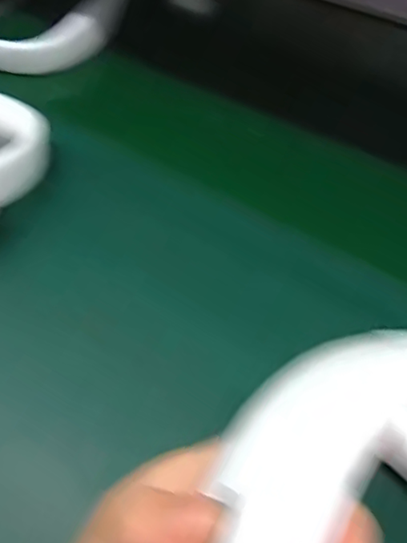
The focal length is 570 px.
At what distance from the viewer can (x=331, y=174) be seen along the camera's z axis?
0.565m

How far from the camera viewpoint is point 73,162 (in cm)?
53.1

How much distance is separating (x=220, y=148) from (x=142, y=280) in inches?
6.02

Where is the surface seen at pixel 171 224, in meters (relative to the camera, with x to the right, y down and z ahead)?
(-0.031, -0.049, 0.563)

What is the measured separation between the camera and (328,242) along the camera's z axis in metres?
0.567

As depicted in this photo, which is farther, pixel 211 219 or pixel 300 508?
pixel 211 219

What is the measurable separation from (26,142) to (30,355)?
0.191 m

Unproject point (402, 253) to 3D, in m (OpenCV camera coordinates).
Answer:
(0.183, -0.021, 0.545)

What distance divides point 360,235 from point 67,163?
28.9cm

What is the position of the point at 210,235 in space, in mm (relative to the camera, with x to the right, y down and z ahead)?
(7, -38, 572)

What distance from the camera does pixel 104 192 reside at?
1.760 ft

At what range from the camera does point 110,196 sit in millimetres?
539

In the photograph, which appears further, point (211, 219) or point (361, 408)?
point (211, 219)

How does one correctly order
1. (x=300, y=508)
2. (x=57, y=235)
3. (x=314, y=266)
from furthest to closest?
(x=314, y=266) > (x=57, y=235) > (x=300, y=508)

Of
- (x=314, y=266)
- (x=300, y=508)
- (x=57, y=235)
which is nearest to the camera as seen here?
(x=300, y=508)

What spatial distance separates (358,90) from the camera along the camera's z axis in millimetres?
1106

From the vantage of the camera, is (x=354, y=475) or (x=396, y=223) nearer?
(x=354, y=475)

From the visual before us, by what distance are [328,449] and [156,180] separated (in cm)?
40.4

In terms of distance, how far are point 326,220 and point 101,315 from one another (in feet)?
0.773

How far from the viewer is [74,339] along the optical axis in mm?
542

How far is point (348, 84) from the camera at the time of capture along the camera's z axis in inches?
43.63

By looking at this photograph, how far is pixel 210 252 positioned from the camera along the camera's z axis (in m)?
0.574

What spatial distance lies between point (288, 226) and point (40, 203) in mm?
242
